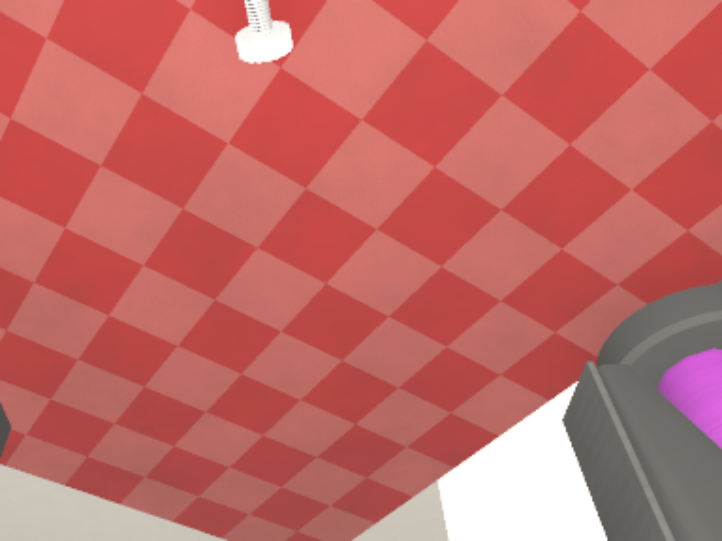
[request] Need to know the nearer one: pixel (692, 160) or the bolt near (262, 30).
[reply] The bolt near (262, 30) is closest.
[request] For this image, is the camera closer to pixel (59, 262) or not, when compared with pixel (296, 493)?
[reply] yes
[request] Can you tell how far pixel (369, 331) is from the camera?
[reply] I'd say 34.5 centimeters.
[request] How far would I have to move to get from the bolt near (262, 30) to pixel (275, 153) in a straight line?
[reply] Just about 5.6 centimeters.
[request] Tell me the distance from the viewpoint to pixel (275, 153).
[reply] That's 27.7 centimeters.
